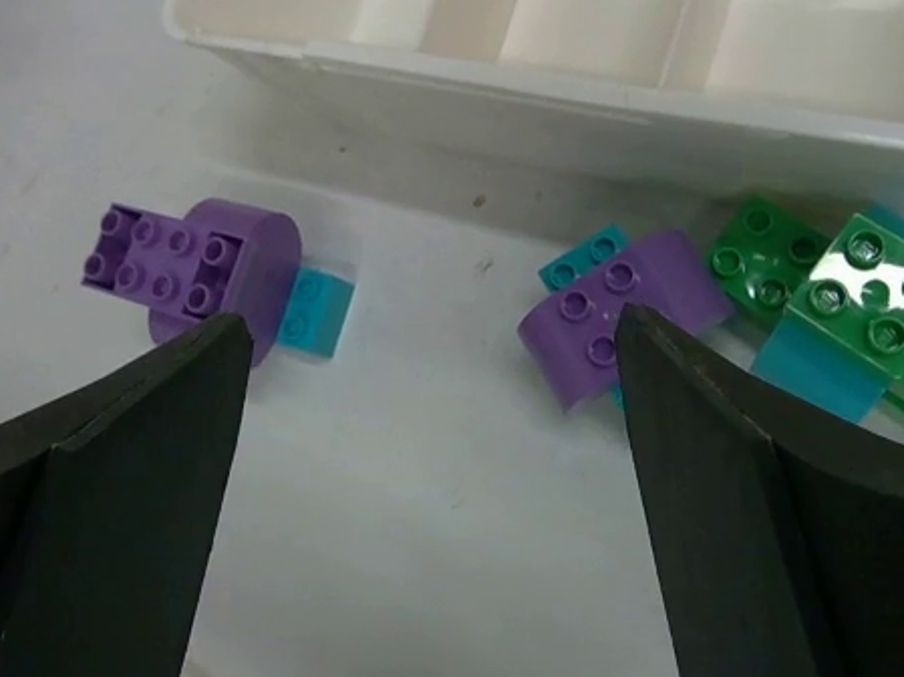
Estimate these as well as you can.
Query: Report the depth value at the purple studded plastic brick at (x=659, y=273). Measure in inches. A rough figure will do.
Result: 9
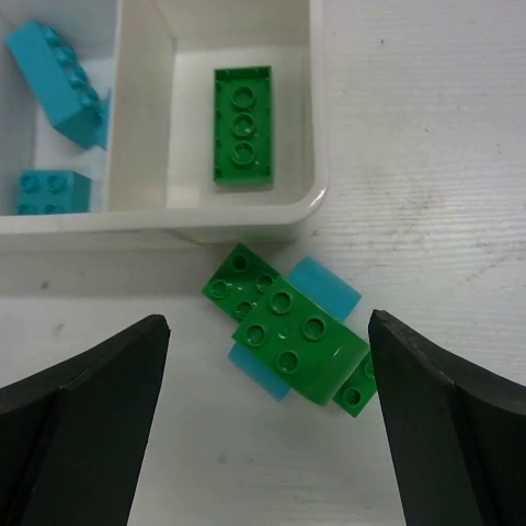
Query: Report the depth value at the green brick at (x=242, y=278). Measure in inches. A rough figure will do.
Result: 8
